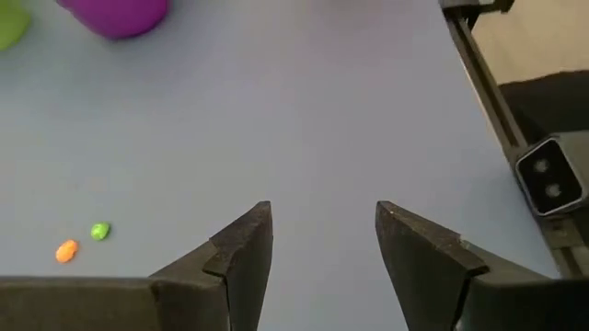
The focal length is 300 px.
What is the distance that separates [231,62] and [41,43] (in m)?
0.281

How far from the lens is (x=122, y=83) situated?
33.6cm

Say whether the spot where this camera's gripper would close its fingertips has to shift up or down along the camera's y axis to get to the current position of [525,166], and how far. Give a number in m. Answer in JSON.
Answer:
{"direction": "up", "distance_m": 0.020}

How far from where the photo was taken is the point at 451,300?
62 mm

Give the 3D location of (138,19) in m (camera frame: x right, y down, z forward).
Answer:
(-0.186, -0.175, 0.347)

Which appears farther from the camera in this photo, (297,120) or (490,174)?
(297,120)

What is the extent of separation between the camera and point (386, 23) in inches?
12.52

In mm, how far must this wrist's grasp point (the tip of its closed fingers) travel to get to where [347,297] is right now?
122

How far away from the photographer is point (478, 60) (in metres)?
0.283

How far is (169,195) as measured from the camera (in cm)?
26.3

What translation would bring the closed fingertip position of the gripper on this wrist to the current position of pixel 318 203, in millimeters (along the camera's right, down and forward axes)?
(8, 9, 130)

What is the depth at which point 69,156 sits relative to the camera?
0.299 metres

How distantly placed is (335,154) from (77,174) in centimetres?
24.9

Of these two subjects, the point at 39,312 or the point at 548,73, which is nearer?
the point at 39,312

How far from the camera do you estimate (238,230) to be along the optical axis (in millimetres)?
81

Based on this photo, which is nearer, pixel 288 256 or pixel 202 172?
pixel 288 256

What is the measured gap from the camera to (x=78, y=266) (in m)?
0.245

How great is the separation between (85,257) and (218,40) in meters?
0.258

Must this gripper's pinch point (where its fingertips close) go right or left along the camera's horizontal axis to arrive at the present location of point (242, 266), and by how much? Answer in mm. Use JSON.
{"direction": "left", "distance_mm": 23}

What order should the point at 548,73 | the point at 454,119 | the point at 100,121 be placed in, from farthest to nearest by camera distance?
the point at 548,73 → the point at 100,121 → the point at 454,119

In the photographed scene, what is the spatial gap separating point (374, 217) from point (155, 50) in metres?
0.316

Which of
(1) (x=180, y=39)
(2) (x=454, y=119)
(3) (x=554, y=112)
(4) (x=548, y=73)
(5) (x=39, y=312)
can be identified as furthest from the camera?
(4) (x=548, y=73)

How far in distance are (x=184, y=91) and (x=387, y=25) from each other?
0.748 ft

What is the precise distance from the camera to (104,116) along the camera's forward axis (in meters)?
0.318

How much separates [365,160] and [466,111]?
0.099m

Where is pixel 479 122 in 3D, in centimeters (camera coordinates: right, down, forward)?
(15.4, -3.9, 25.0)

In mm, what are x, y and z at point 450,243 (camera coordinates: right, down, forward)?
(37, 18, 72)
